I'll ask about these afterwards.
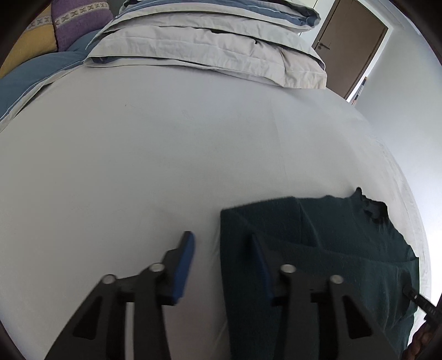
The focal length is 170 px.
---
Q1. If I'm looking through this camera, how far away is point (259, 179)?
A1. Roughly 17.6 centimeters.

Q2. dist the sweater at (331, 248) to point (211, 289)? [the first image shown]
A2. Roughly 12.3 centimeters.

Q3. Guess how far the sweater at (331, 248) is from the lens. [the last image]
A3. Roughly 13.8 centimeters.

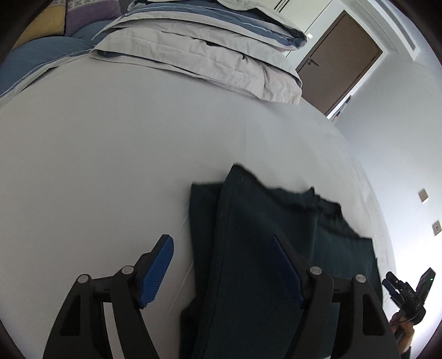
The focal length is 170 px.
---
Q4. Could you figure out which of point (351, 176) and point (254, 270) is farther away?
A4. Point (351, 176).

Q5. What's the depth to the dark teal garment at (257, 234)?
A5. Roughly 17.7 centimeters.

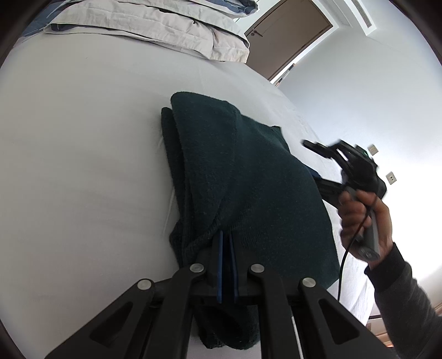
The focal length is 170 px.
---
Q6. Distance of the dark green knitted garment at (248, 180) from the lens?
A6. Roughly 14.6 centimeters.

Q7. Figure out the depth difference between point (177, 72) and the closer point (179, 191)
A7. Roughly 13.4 centimeters.

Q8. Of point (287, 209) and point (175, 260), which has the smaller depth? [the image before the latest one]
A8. Point (175, 260).

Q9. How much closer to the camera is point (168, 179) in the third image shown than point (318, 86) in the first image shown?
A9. 20.5 centimeters.

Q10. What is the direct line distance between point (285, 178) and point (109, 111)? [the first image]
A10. Roughly 25.4 centimeters.

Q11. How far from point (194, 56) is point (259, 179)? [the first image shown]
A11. Roughly 35.4 centimeters.

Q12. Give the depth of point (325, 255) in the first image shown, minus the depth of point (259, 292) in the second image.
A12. -2.1 centimeters.

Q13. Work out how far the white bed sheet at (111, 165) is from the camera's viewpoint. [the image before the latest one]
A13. Roughly 16.9 centimeters.

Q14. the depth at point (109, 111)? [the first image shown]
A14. Roughly 18.4 centimeters.

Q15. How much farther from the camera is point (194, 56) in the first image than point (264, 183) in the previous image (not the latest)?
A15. 4.4 centimeters.

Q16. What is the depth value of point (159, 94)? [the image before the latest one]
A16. Roughly 28.6 centimeters.

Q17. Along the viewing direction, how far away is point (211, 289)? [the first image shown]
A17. Roughly 10.7 centimeters.

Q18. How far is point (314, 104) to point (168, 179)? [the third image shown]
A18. Roughly 228.3 centimeters.

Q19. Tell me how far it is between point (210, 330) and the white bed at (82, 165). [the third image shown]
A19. Roughly 14.9 centimeters.

